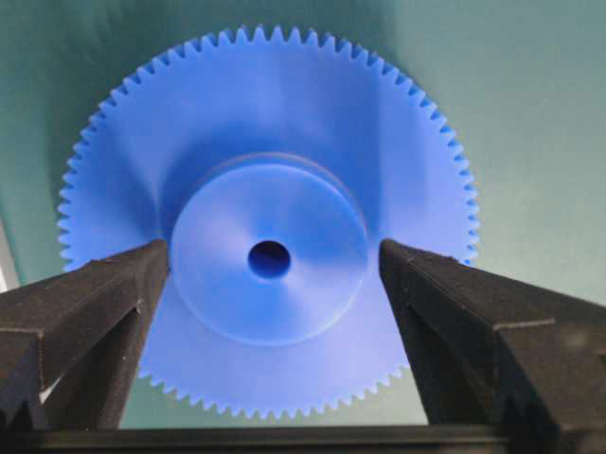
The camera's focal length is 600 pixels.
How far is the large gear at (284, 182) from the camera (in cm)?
20.9
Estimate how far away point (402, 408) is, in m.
0.239
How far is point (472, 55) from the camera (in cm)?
19.3
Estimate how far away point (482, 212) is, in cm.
21.1
